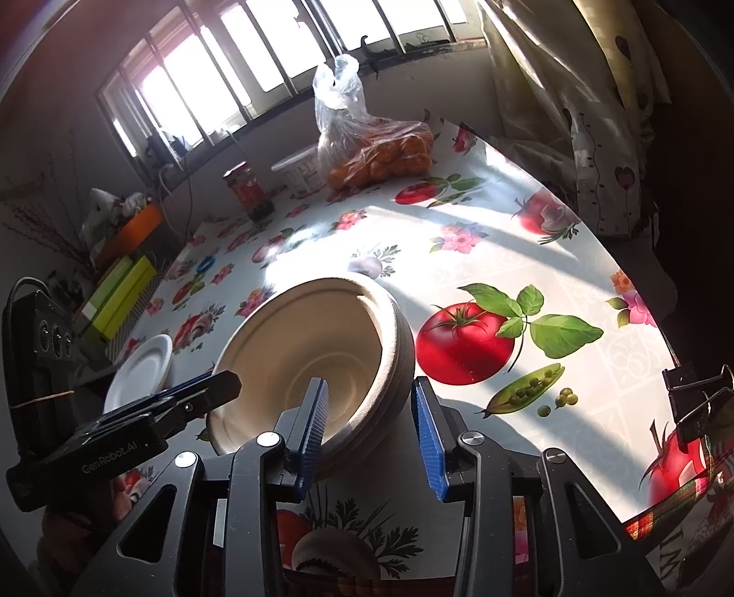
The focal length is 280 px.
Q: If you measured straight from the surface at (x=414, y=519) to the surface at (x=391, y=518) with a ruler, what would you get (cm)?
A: 1.3 centimeters.
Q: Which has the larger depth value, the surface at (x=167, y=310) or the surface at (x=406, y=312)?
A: The surface at (x=167, y=310).
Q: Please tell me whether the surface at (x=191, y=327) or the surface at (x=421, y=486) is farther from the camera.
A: The surface at (x=191, y=327).
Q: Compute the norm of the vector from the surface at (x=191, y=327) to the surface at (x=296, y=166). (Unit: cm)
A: 36.3 centimeters.
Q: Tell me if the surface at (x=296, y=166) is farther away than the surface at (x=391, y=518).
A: Yes.
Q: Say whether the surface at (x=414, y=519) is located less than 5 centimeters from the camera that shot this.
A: No.
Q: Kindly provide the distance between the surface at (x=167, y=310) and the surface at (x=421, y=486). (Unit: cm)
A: 57.3 centimeters.
